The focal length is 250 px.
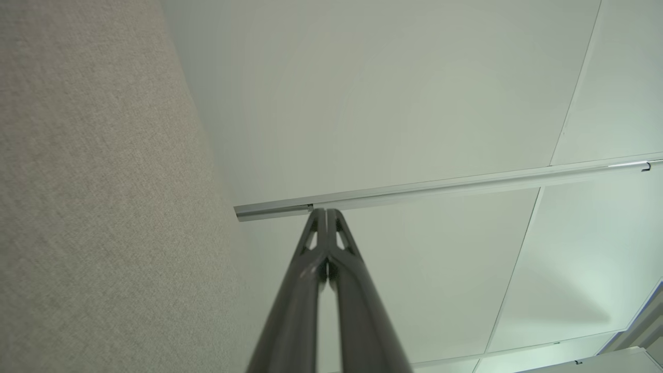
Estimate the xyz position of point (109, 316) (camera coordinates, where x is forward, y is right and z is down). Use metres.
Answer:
(0.162, -0.146, 0.089)

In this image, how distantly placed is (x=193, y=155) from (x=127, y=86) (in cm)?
11.1

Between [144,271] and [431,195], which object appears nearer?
[144,271]

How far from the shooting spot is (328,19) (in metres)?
0.478

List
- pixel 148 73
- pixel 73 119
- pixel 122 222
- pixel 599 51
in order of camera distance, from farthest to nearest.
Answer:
pixel 599 51, pixel 148 73, pixel 122 222, pixel 73 119

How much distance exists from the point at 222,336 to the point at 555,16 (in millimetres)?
793

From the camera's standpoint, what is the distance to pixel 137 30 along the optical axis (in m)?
0.221

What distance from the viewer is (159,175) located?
0.758 ft

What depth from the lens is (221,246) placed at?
1.140ft

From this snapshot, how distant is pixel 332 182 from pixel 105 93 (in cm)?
49.6

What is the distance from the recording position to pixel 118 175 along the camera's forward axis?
185 mm

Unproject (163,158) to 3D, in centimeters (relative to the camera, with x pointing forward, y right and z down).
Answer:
(24.1, -15.8, -2.2)

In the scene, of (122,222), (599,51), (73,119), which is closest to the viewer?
(73,119)

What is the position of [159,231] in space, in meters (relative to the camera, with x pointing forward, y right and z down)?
(0.222, -0.149, 0.044)

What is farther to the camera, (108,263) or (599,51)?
(599,51)

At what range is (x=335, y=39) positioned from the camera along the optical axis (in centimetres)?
49.4

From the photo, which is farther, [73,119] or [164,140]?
[164,140]

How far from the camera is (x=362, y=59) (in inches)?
20.24

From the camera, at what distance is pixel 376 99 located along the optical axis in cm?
55.1

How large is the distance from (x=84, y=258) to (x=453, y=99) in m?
0.626

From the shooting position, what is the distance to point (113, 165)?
0.181 m

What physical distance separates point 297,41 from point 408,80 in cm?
23.9

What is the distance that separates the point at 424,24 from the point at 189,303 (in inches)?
22.89
